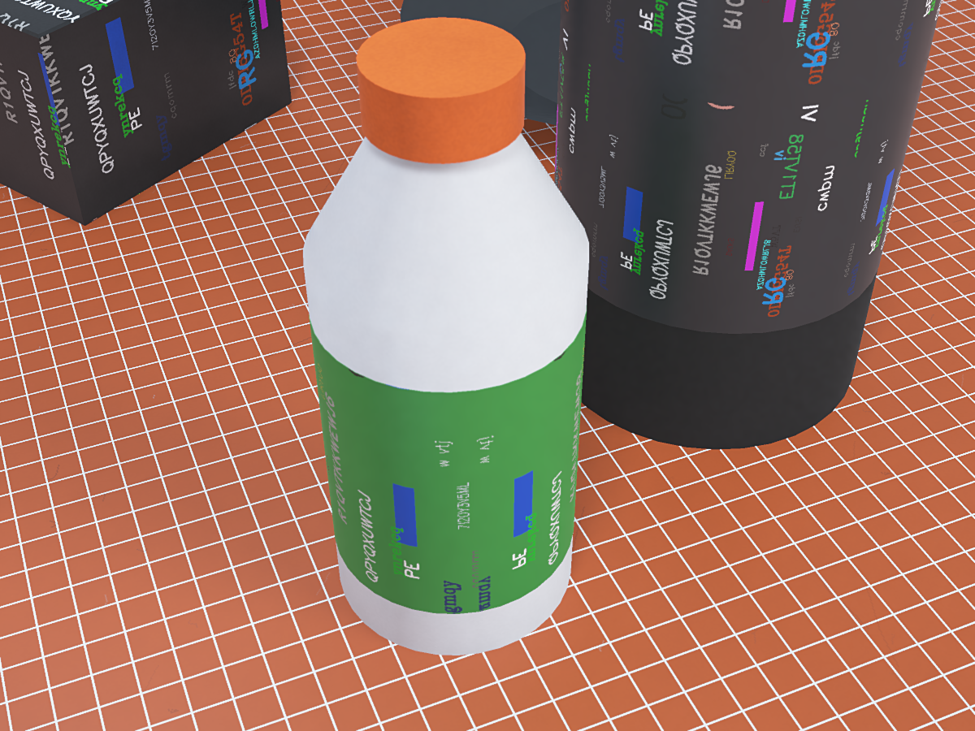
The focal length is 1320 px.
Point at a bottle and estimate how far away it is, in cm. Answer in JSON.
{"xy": [448, 347], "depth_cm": 24.1}
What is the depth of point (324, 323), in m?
0.253
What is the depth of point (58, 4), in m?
0.402
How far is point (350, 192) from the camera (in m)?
0.245
